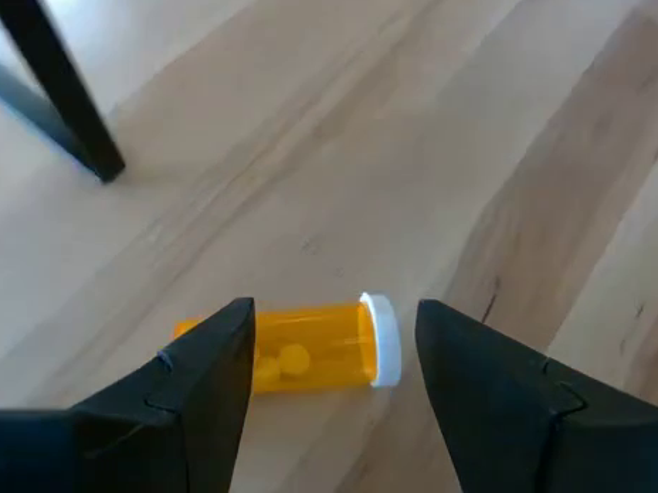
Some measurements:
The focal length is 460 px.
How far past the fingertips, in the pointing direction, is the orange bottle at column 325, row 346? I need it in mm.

About 14 mm, forward only.

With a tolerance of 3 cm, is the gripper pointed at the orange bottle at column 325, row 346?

yep

